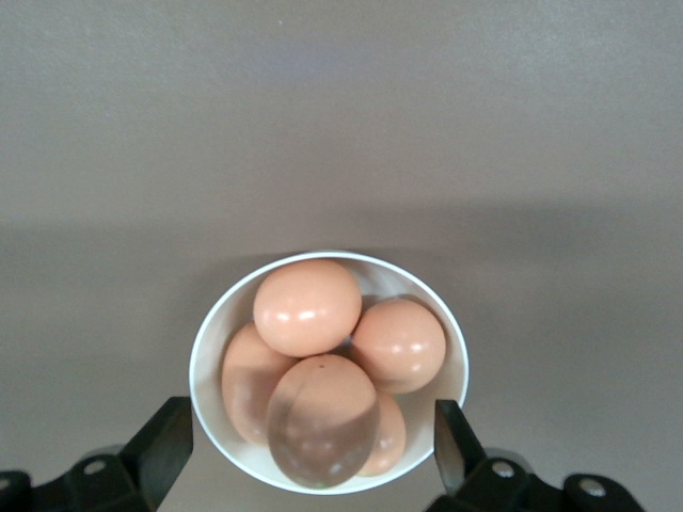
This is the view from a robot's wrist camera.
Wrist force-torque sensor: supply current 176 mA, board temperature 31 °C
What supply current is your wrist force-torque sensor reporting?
176 mA
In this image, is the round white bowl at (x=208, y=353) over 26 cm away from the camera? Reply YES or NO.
NO
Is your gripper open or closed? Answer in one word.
Open
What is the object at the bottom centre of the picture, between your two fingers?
It is a bowl with eggs in it.
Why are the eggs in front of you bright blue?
They aren't blue; they're brown.
